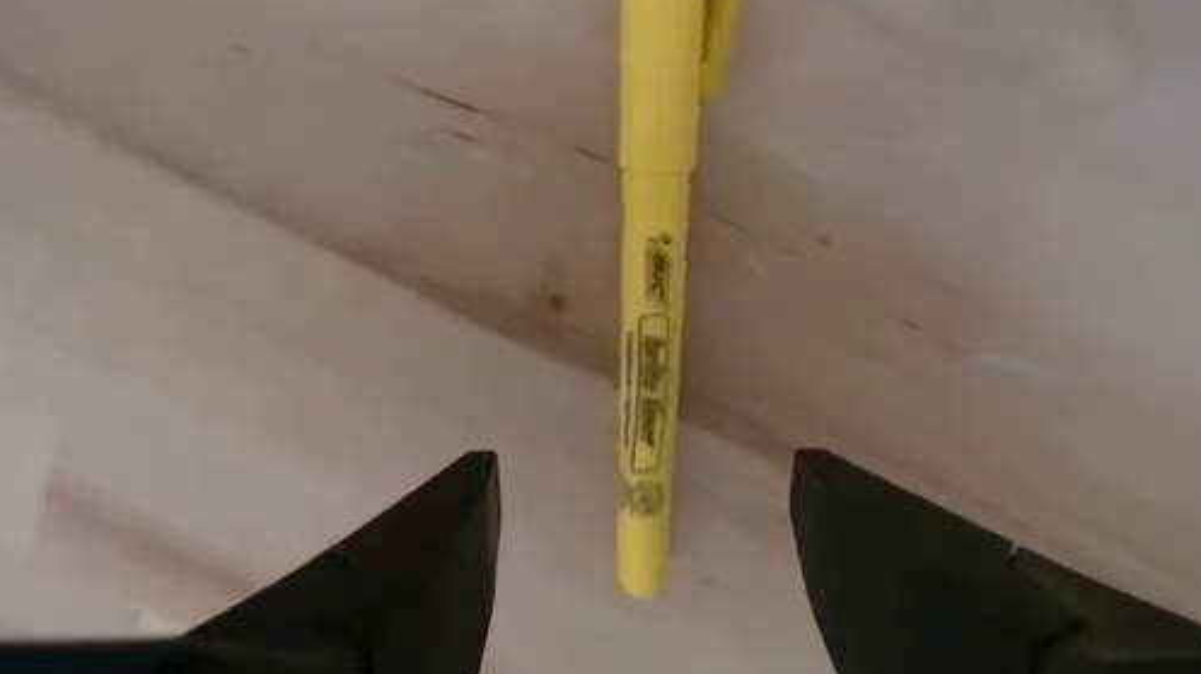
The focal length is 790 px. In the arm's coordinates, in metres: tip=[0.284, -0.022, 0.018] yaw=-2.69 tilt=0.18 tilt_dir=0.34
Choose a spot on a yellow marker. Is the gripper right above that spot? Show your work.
Yellow marker: at (646, 276)
Where the gripper would land: (667, 425)
Error right in the picture ≈ -0.004 m
Error up in the picture ≈ 0.025 m
Picture right, in the arm's axes = (cos(yaw), sin(yaw)) = (cos(-2.69), sin(-2.69)) = (-0.900, -0.436)
Picture up, in the arm's axes = (-sin(yaw), cos(yaw)) = (0.436, -0.900)
Move = error right · picture right + error up · picture up = -0.004 · (-0.900, -0.436) + 0.025 · (0.436, -0.900) = (0.015, -0.021) m
New position = tip + move = (0.284, -0.022) + (0.015, -0.021) = (0.299, -0.043) m
Distance to move = √(0.015² + (-0.021)²) = 0.026 m
Lined up (within 0.02 m)? 0.026 ≥ 0.02, so no
